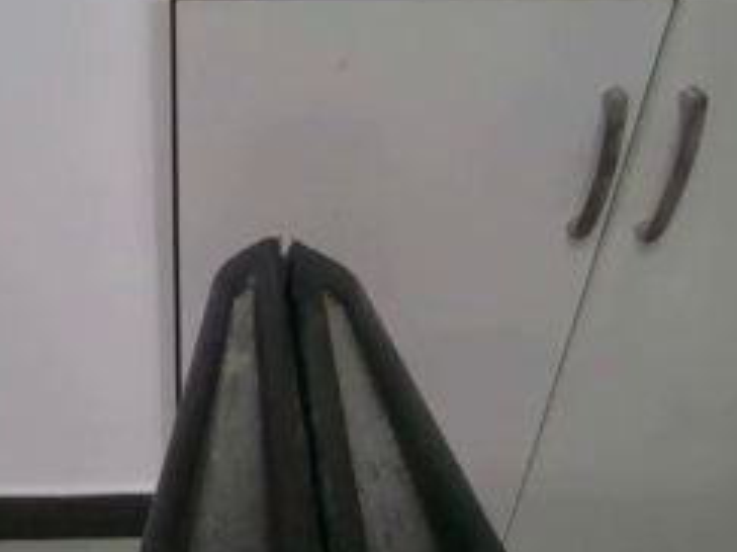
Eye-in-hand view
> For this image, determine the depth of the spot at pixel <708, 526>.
31.4in
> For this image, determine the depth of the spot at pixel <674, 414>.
27.9in
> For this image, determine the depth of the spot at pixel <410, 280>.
23.2in
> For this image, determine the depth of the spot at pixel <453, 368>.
25.3in
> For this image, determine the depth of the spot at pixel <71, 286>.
35.3in
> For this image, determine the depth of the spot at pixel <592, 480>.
29.2in
